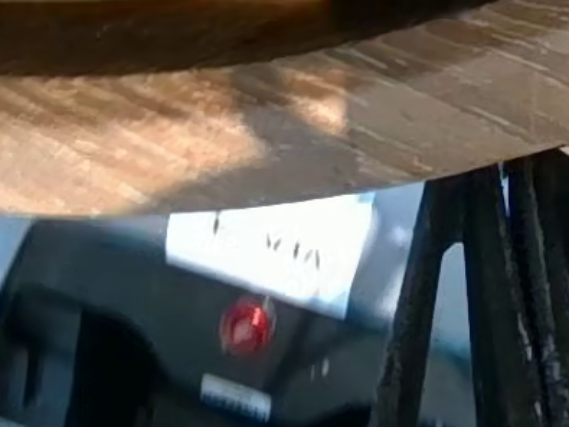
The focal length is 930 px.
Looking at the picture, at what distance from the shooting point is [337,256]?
0.522 metres

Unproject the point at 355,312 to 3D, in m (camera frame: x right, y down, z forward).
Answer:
(0.040, 0.055, 0.526)

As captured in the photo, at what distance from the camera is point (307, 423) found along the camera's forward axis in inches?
21.96

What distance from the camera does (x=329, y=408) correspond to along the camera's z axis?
0.544 meters

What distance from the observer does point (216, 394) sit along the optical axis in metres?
0.568

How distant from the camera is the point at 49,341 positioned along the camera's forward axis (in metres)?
0.621

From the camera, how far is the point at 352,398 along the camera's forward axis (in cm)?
53.9

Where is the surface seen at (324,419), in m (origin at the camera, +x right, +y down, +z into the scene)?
(0.024, 0.119, 0.550)

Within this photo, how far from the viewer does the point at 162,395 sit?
0.594 m

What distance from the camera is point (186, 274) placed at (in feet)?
1.837

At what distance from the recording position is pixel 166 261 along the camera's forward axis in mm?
563
